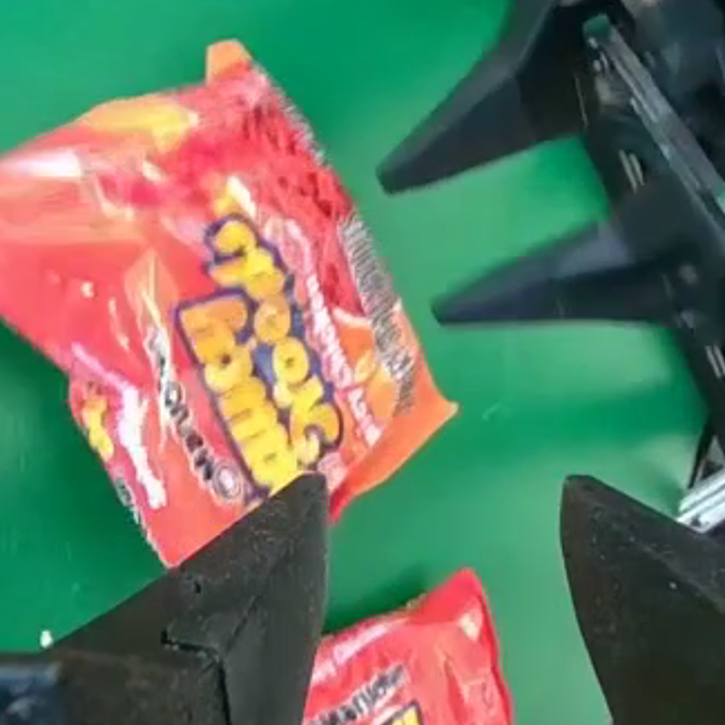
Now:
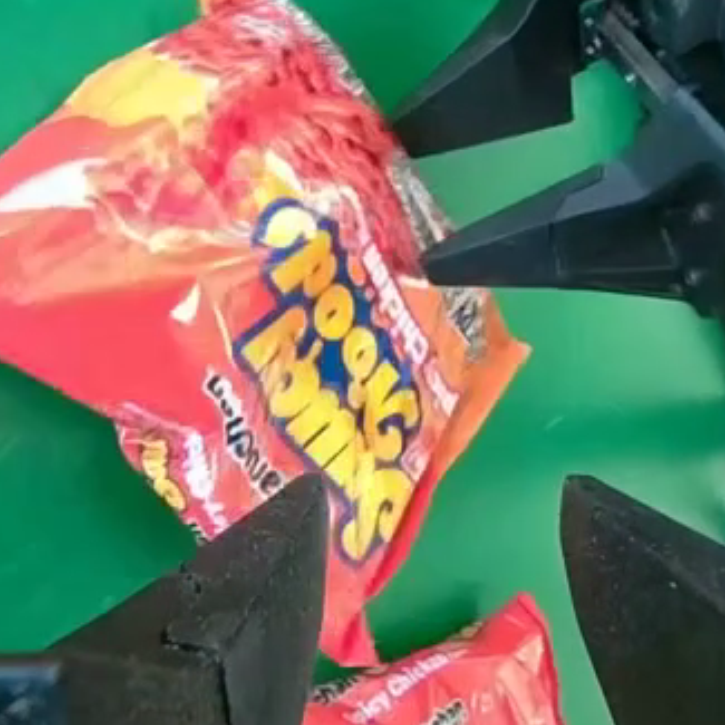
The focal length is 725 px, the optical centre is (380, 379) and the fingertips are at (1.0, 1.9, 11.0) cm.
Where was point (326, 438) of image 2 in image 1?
[248, 420]
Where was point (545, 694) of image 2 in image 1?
[484, 658]
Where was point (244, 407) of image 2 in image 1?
[177, 368]
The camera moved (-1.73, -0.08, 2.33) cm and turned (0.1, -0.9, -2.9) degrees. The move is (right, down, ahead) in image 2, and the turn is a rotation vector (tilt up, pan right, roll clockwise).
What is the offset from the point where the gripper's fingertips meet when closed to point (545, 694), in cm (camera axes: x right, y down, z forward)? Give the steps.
Same point in image 1: (484, 658)
Lens distortion: small
Corrected for the turn = (484, 658) rotated by (-0.1, 0.9, 2.9) degrees = (481, 665)
Parallax in x = 481 - 545 = -64 px
Pixels from centre = 481 - 380 = 101 px
Depth = (focal length * move right - pixels from centre * move ahead) / parallax = (725 * (-1.73) - 101 * 2.33) / (-64) = (-1254.25 - 235.33) / (-64) = -1489.58 / (-64) = 23.3 cm
Right of the camera = (x - centre x) * depth / focal length = (545 - 380) * 23.3 / 725 = 5.3 cm
Down from the camera = (y - centre y) * depth / focal length = (694 - 379) * 23.3 / 725 = 10.1 cm
From the fingertips = (right, down, depth) - fingertips = (5.3, 10.1, 23.3) - (1.0, 1.9, 11.0) = (4.3, 8.2, 12.3) cm
Between the fingers? no
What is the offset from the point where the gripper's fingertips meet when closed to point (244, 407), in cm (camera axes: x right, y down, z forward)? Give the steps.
Same point in image 1: (177, 368)
Lens distortion: small
Corrected for the turn = (177, 368) rotated by (-0.1, 0.9, 2.9) degrees = (190, 359)
Parallax in x = 190 - 244 = -54 px
Pixels from centre = 190 - 380 = -190 px
Depth = (focal length * move right - pixels from centre * move ahead) / parallax = (725 * (-1.73) - (-190) * 2.33) / (-54) = (-1254.25 - (-442.7)) / (-54) = -811.55 / (-54) = 15.0 cm
Right of the camera = (x - centre x) * depth / focal length = (244 - 380) * 15.0 / 725 = -2.8 cm
Down from the camera = (y - centre y) * depth / focal length = (407 - 379) * 15.0 / 725 = 0.6 cm
From the fingertips = (right, down, depth) - fingertips = (-2.8, 0.6, 15.0) - (1.0, 1.9, 11.0) = (-3.8, -1.3, 4.0) cm
Between the fingers? no
